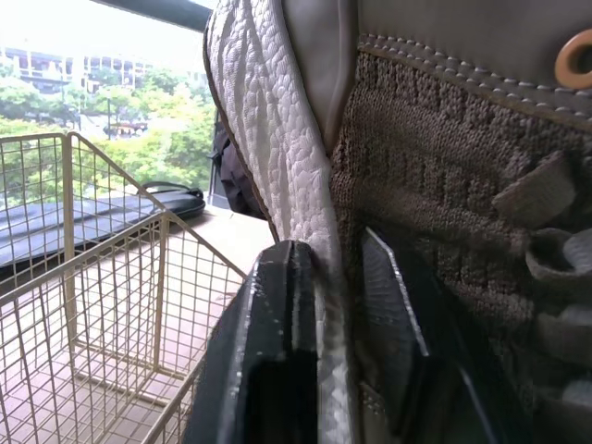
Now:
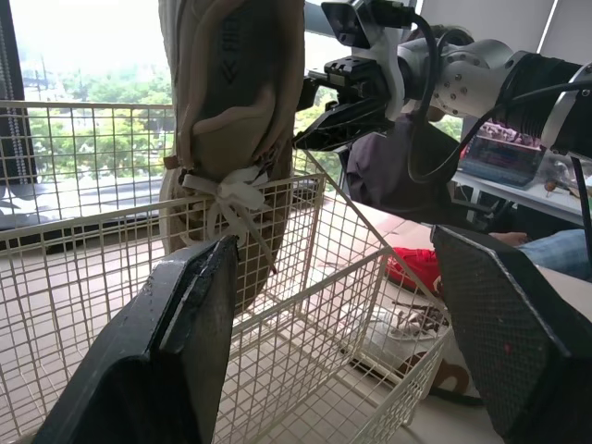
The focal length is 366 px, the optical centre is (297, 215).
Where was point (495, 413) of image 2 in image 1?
on the gripper
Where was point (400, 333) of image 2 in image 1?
hidden
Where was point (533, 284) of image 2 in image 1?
on the gripper
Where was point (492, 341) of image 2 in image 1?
on the gripper
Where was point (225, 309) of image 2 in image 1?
on the gripper
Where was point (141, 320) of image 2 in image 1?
on the gripper
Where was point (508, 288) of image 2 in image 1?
on the gripper
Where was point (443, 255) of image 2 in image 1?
on the gripper
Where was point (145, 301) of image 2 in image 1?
on the gripper
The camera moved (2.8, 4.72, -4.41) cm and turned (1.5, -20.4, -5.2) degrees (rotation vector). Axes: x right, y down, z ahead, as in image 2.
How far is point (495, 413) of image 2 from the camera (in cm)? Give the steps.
Match in image 1: it moves with the camera, so can't triangulate
Depth ≈ 7.2 cm
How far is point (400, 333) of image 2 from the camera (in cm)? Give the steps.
Match in image 1: hidden, so can't triangulate
Depth ≈ 34.5 cm
